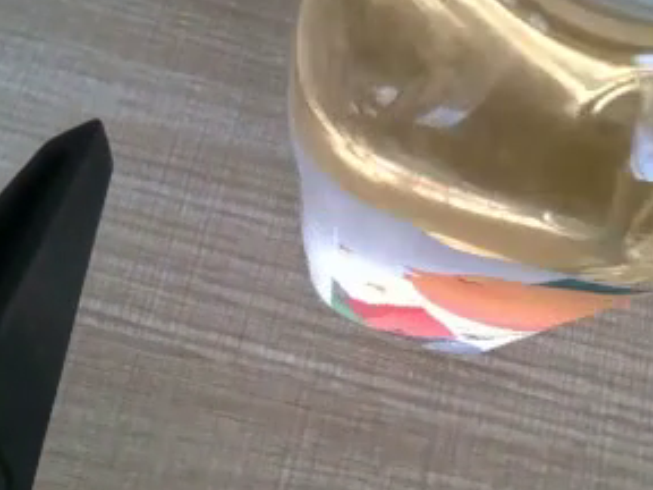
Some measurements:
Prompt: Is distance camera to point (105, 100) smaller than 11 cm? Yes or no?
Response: No.

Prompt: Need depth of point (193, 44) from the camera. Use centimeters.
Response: It's roughly 20.5 cm from the lens.

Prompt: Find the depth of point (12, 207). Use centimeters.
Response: Point (12, 207) sits about 9.1 cm away.

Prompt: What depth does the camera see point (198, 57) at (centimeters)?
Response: About 20.5 cm.

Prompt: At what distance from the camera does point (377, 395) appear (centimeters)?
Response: Its depth is about 19.1 cm.

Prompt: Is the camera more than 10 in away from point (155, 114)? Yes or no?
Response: No.

